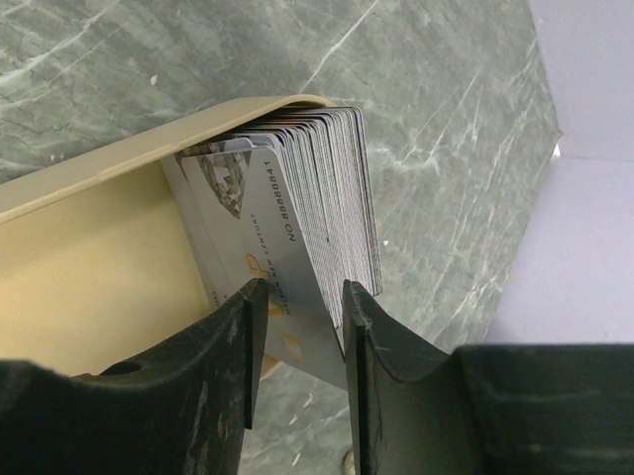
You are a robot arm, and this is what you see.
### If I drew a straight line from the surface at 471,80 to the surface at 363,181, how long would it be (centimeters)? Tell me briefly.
About 22.4 cm, straight-line.

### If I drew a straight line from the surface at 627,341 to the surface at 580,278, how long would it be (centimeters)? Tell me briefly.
About 8.4 cm, straight-line.

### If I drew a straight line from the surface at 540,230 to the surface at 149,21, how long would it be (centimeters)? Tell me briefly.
About 54.4 cm, straight-line.

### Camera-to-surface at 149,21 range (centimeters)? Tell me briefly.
Close to 15.6 cm.

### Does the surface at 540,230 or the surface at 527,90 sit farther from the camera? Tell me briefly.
The surface at 540,230.

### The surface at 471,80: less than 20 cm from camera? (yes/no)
no

